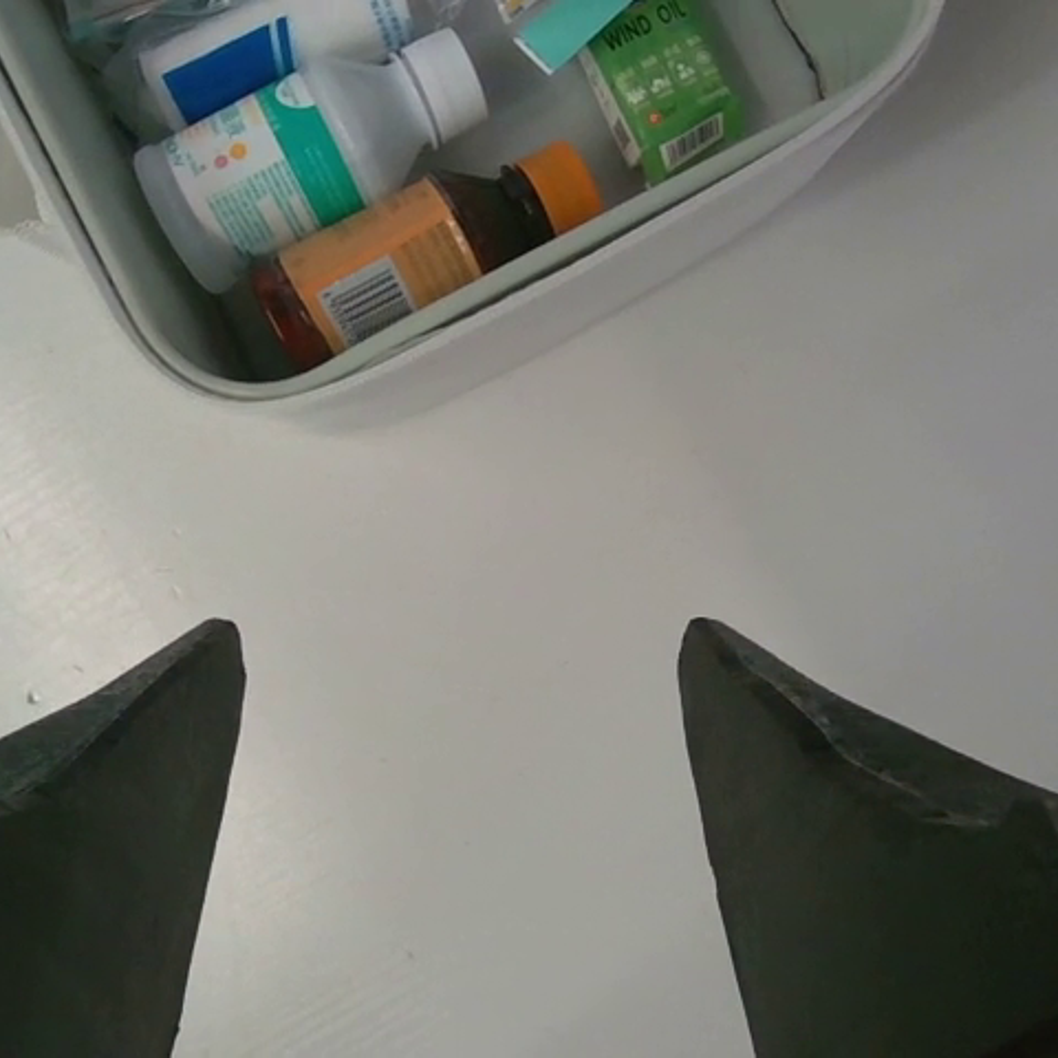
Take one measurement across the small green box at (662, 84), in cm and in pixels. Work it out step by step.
Real size ≈ 3.5 cm
Edge pixels: (605, 111), (718, 60)
Size in pixels = √((718 − 605)² + (111 − 60)²) = 124 px
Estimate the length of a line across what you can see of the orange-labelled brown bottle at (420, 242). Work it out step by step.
Real size ≈ 9.9 cm
Edge pixels: (272, 322), (580, 158)
Size in pixels = √((580 − 272)² + (322 − 158)²) = 349 px
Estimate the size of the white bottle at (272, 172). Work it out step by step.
Real size ≈ 9.9 cm
Edge pixels: (164, 230), (472, 67)
Size in pixels = √((472 − 164)² + (230 − 67)²) = 348 px
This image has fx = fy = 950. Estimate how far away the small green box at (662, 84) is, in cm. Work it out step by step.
Depth = focal length × real size ÷ size in pixels = 950 × 3.5 ÷ 124 = 26.8 cm
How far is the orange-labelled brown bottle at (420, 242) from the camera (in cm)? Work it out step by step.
Depth = focal length × real size ÷ size in pixels = 950 × 9.9 ÷ 349 = 26.9 cm
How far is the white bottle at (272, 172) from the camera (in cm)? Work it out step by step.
Depth = focal length × real size ÷ size in pixels = 950 × 9.9 ÷ 348 = 27.0 cm
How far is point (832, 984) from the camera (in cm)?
9.0
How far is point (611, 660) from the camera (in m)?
0.310
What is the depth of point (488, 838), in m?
0.312
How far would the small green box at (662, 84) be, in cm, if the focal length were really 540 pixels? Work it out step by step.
Depth = focal length × real size ÷ size in pixels = 540 × 3.5 ÷ 124 = 15.2 cm
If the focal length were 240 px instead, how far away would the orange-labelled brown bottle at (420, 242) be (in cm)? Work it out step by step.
Depth = focal length × real size ÷ size in pixels = 240 × 9.9 ÷ 349 = 6.8 cm
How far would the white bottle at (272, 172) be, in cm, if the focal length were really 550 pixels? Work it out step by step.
Depth = focal length × real size ÷ size in pixels = 550 × 9.9 ÷ 348 = 15.6 cm
